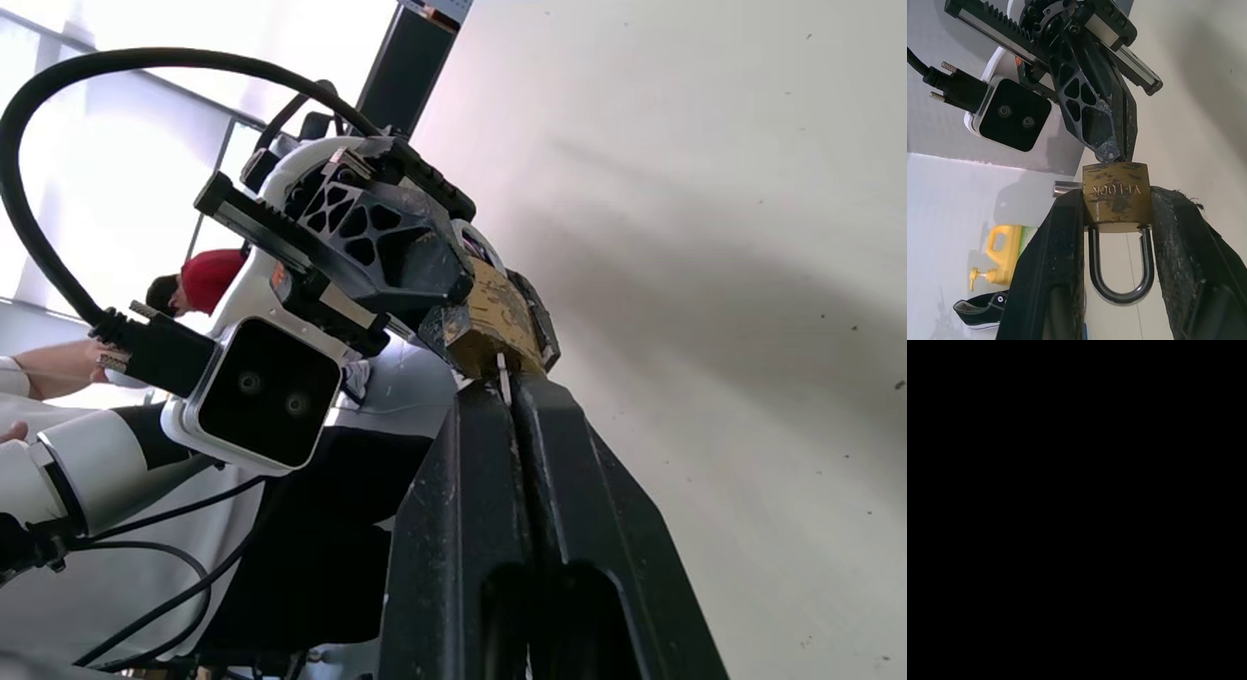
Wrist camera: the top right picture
Prompt: Of pixel (1078, 122) and the brass padlock at (1116, 196), is the latter farther from the camera? Write 1 for yes and 0 for no.
Response: 0

Prompt: Along the viewing direction, how far away is pixel (1044, 59) (cm)? Digits only.
Response: 13.8

Prompt: Pixel (929, 221): how much farther than pixel (1228, 207) (cm)? Digits only.
Response: 52.7

Prompt: is pixel (985, 169) closer than 140 cm to the camera
Write 1 for yes and 0 for no.
Response: 1

Prompt: Out of pixel (1134, 204) and pixel (947, 212), which one is the farther away?
Response: pixel (947, 212)

Prompt: Please determine how far apart the brass padlock at (1116, 196) and pixel (985, 169) are. (in cm) Digits only.
Response: 79.9

